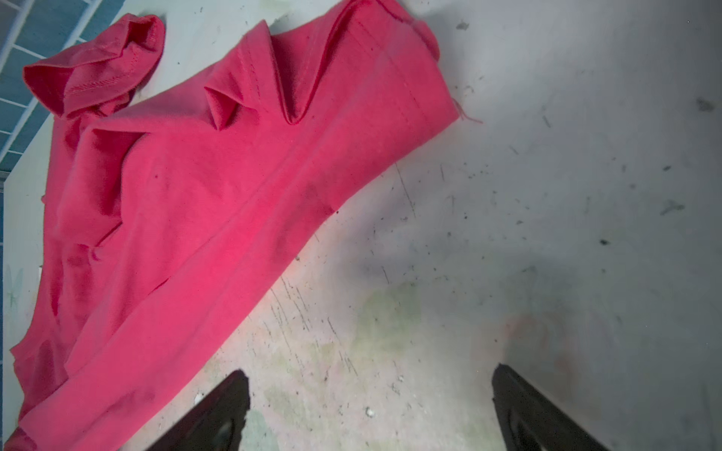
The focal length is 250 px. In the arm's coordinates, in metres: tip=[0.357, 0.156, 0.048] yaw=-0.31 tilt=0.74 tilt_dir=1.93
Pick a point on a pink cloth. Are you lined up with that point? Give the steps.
Pink cloth: pixel (209, 177)
Spot straight below the gripper: (399, 349)
Gap right in the image ≈ -0.126 m
Gap up in the image ≈ 0.093 m
Image right, in the arm's axes = (cos(yaw), sin(yaw)) = (cos(-0.31), sin(-0.31)) = (0.952, -0.305)
Image up, in the arm's axes = (-sin(yaw), cos(yaw)) = (0.305, 0.952)
Move = gap right · image right + gap up · image up = -0.126 · (0.952, -0.305) + 0.093 · (0.305, 0.952) = (-0.092, 0.127) m
Target = tip + move = (0.357, 0.156) + (-0.092, 0.127) = (0.265, 0.283) m
Length of the move = √((-0.092)² + 0.127²) = 0.157 m
Lined up (within 0.02 m)? 0.157 ≥ 0.02, so no
